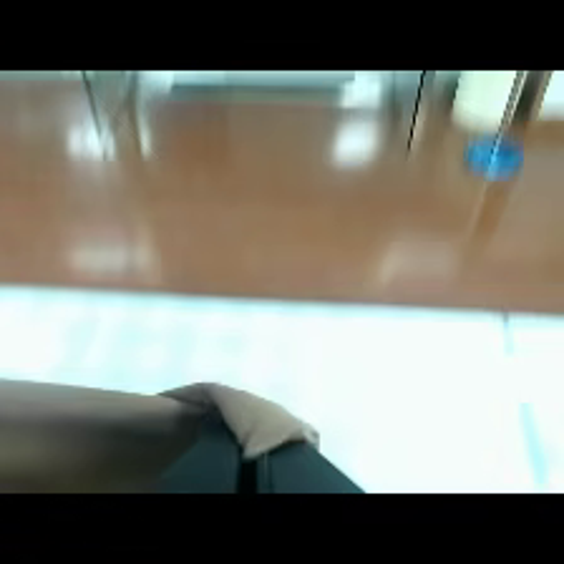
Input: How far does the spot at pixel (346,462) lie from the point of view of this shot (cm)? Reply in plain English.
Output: Judging by eye, the spot at pixel (346,462) is 58.8cm from the camera.
